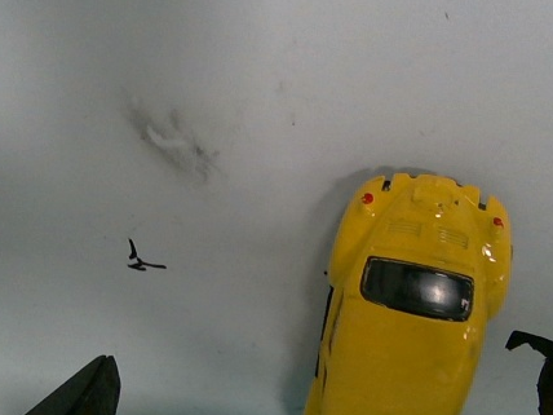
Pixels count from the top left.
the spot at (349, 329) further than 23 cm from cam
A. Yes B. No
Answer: B
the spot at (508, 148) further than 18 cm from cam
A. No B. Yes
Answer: A
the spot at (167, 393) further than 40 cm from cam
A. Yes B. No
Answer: B
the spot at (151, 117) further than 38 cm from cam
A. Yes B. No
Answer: B
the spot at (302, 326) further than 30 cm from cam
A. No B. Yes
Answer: A
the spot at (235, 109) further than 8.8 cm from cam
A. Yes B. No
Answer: A
